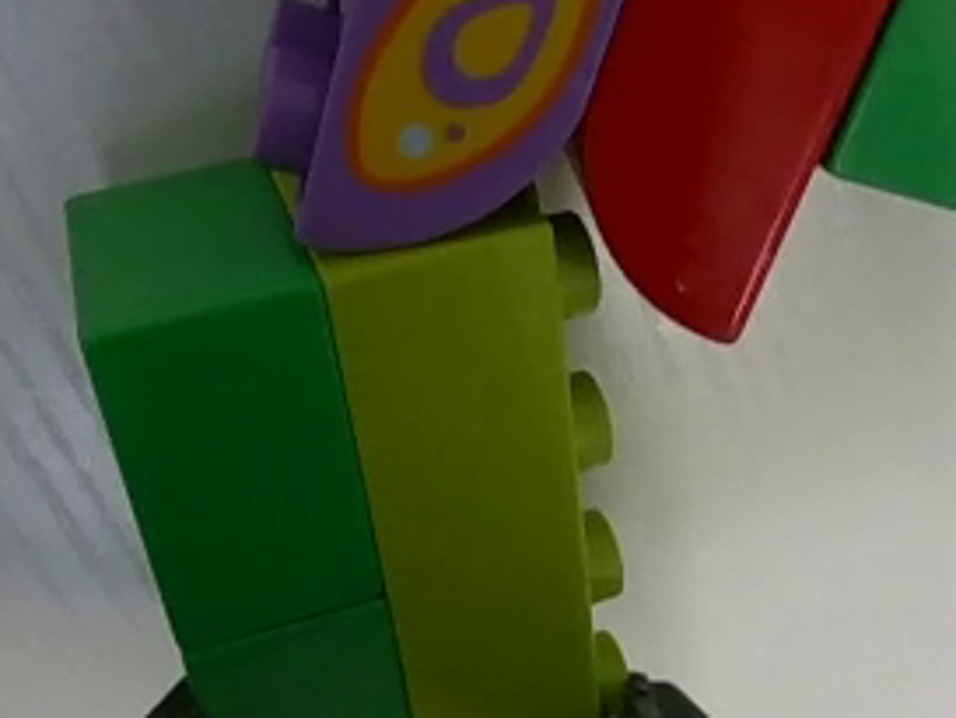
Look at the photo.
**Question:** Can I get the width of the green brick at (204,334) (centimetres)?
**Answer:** 1.8cm wide.

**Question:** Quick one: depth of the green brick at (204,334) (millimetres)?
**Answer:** Maybe 106mm.

